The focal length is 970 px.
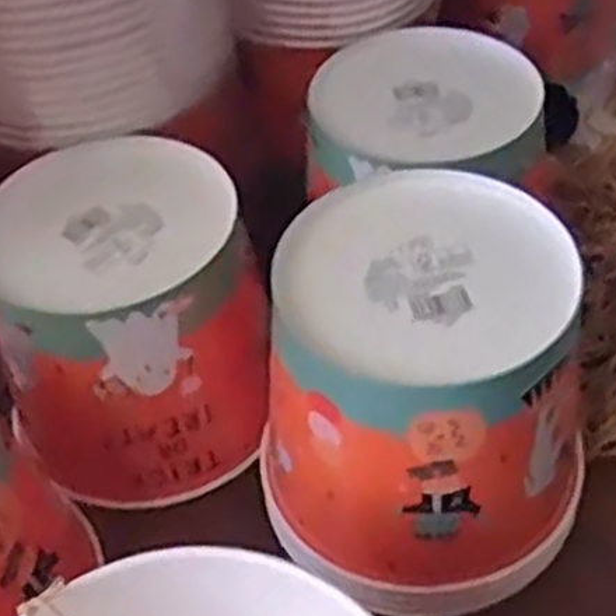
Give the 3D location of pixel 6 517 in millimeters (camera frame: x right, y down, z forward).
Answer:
(-124, 86, 406)

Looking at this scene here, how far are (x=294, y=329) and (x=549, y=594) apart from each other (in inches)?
7.83

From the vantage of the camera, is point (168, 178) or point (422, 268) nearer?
point (422, 268)

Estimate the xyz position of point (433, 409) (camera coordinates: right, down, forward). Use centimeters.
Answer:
(4.8, 3.9, 37.1)

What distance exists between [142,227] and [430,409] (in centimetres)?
19.2

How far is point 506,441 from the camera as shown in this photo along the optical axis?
395 mm

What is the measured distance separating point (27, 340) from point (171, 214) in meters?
0.093

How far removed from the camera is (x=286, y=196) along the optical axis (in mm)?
617

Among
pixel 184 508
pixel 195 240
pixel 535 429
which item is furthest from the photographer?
pixel 184 508

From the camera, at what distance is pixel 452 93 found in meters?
0.545

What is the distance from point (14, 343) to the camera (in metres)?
0.472

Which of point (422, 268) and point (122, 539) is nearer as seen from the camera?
point (422, 268)

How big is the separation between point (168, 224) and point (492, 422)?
0.197 metres

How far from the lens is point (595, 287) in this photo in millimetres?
578

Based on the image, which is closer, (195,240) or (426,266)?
(426,266)

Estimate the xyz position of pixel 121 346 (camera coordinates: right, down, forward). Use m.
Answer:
(-0.087, 0.018, 0.455)

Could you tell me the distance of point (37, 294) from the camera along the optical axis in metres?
0.460

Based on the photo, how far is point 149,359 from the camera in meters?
0.464

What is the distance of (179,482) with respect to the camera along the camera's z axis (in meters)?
0.521

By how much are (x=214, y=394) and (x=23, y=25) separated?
7.99 inches

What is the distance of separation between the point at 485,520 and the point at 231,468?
153 mm

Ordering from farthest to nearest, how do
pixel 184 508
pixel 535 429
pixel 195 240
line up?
1. pixel 184 508
2. pixel 195 240
3. pixel 535 429

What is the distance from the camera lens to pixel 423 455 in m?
0.390
